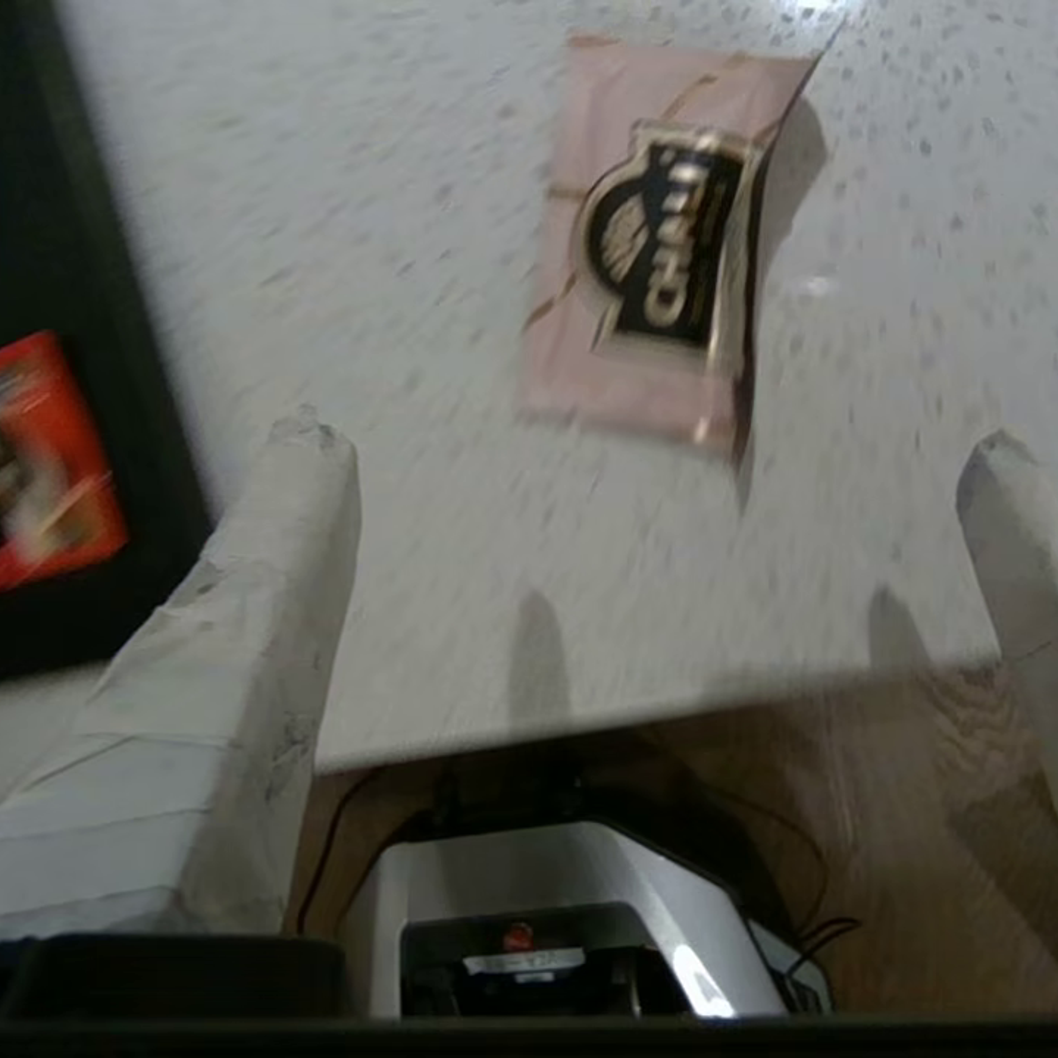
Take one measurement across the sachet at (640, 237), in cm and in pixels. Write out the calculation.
Actual size ≈ 5.2 cm
Edge pixels: (543, 219), (757, 259)
Apparent size = √((757 - 543)² + (259 - 219)²) = 218 px
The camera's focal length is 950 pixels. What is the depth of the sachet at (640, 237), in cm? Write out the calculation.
Depth = focal length × actual size / apparent size = 950 × 5.2 / 218 = 22.7 cm
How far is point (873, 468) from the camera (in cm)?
22.0
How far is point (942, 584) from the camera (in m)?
0.221
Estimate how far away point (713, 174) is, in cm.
21.3
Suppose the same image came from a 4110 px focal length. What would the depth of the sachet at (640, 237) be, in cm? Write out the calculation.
Depth = focal length × actual size / apparent size = 4110 × 5.2 / 218 = 98.0 cm
